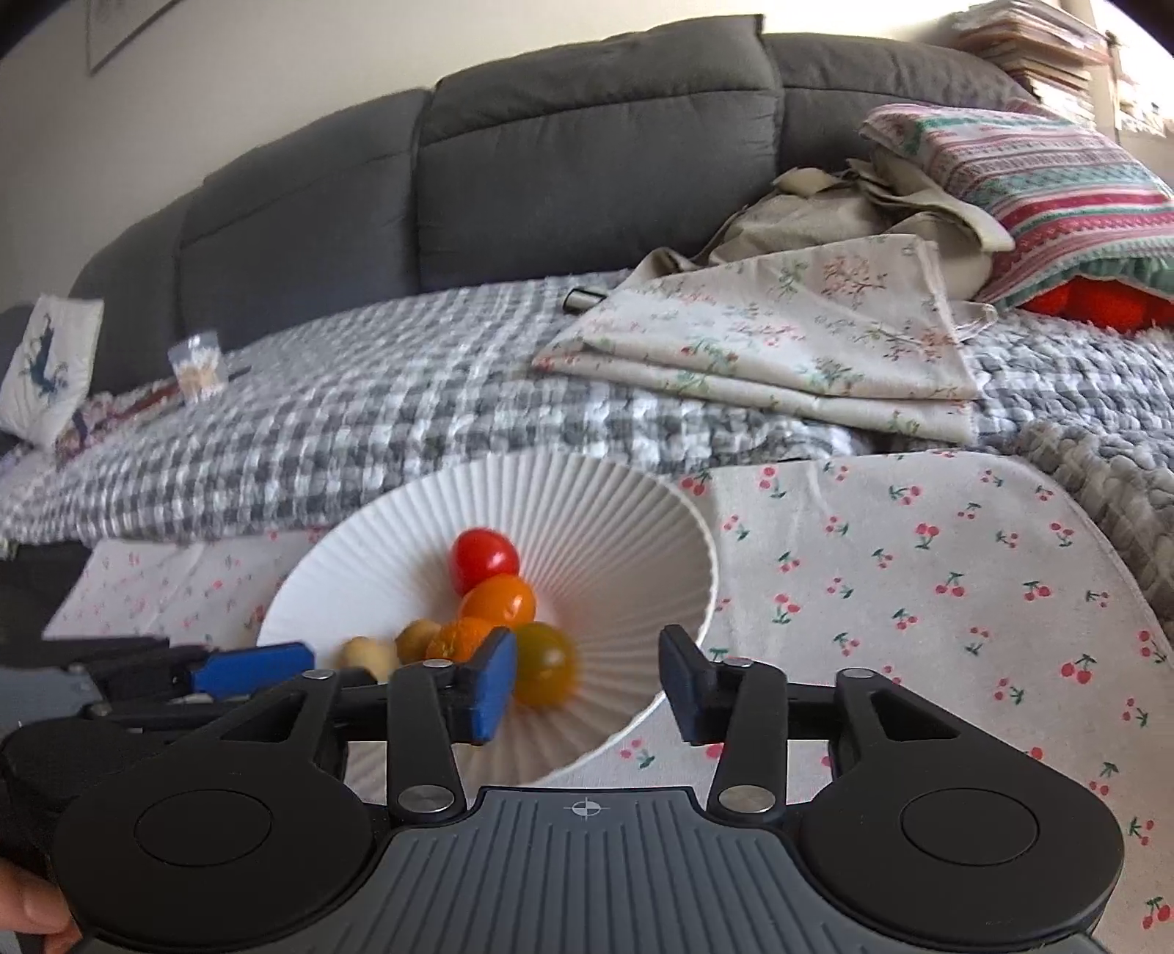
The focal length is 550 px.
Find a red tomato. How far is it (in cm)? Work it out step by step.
Location: (483, 555)
Opposite edges: (449, 569), (511, 544)
Span in pixels = sqrt((511 - 449)^2 + (569 - 544)^2) = 67 px
Real span: about 3.4 cm
Depth = focal length * real span / span in pixels = 550 * 3.4 / 67 = 27.9 cm
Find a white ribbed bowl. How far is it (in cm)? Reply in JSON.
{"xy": [617, 555], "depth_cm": 26.5}
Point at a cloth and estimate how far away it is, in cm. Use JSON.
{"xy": [841, 332], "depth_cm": 38.2}
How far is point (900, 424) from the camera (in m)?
0.296
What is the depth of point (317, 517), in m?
0.364
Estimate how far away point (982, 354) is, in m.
0.323
